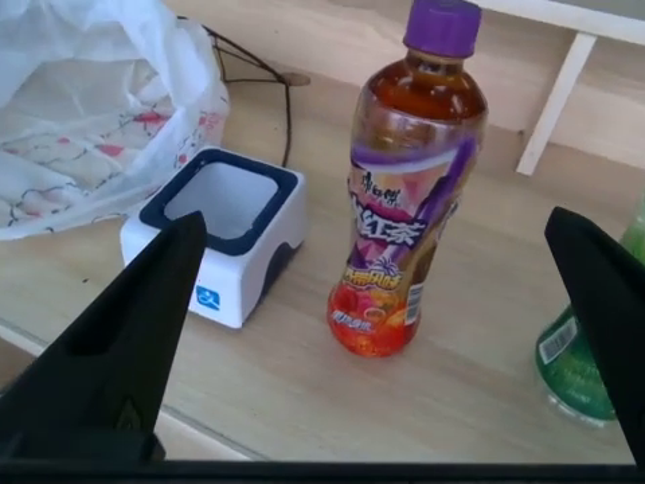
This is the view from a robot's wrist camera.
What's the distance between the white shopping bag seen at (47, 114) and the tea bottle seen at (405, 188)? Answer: about 48.9 cm
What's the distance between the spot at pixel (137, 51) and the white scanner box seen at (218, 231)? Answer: about 35.5 cm
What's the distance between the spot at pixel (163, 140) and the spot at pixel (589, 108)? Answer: about 47.7 cm
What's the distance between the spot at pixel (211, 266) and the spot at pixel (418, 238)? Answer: about 13.9 cm
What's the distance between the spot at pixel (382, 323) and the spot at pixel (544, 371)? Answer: about 11.0 cm
